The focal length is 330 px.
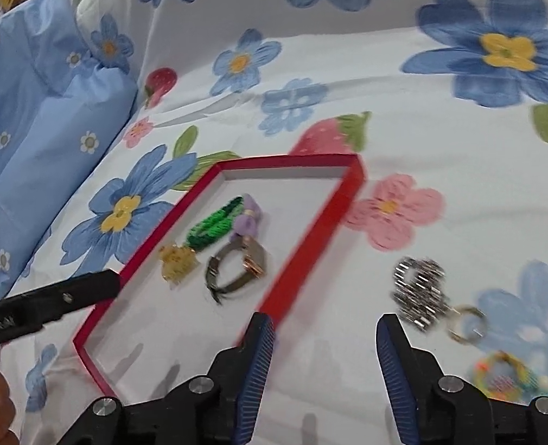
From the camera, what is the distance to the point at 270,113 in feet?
1.578

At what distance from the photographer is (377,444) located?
0.467 ft

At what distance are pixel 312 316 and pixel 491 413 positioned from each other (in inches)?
6.76

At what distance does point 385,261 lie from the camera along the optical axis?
23.0 cm

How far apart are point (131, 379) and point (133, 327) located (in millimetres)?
61

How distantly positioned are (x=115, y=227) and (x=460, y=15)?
23.31 inches

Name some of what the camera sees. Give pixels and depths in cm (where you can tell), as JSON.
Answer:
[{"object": "red-rimmed white box", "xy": [308, 263], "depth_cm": 24.9}, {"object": "silver chain", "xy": [420, 291]}, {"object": "blue pillow", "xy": [16, 122]}, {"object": "beaded bracelet", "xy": [503, 371]}, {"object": "gold watch", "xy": [239, 271]}, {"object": "ring", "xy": [465, 323]}]

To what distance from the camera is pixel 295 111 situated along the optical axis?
17.84 inches

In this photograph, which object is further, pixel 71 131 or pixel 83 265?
pixel 71 131

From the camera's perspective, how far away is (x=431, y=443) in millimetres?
57

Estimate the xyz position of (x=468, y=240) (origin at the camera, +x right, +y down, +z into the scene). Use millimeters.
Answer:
(135, 12, 205)

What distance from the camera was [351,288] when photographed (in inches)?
8.95

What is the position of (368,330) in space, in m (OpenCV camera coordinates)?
(0.059, 0.069, 0.198)

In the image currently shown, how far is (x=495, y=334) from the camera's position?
0.155m

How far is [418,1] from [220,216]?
1.326ft

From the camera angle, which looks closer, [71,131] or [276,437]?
[276,437]

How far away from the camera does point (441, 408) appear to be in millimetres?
65

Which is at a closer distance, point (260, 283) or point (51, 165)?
point (260, 283)
